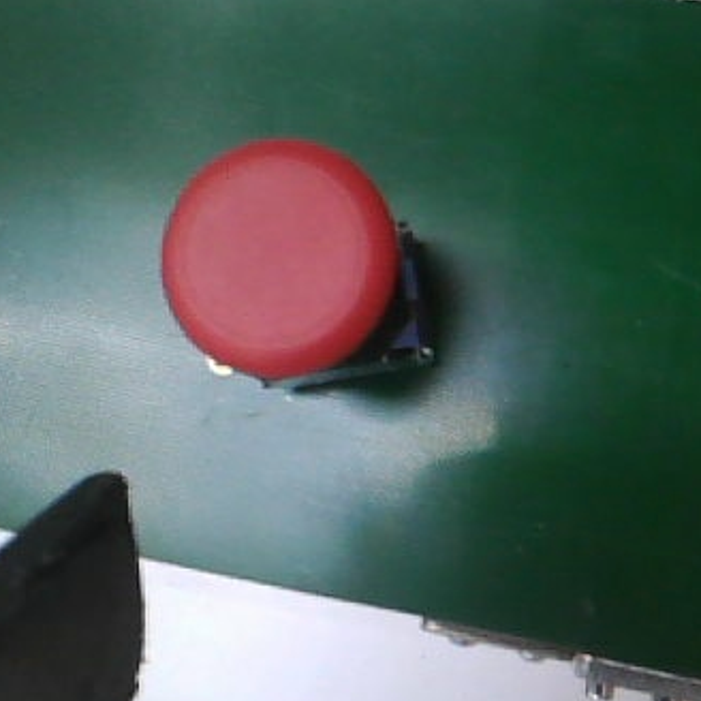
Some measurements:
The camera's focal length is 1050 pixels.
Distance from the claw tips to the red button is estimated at 6.7cm.
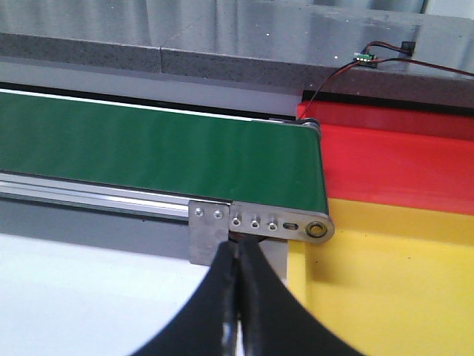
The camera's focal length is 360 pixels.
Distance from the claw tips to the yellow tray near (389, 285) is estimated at 24.2cm.
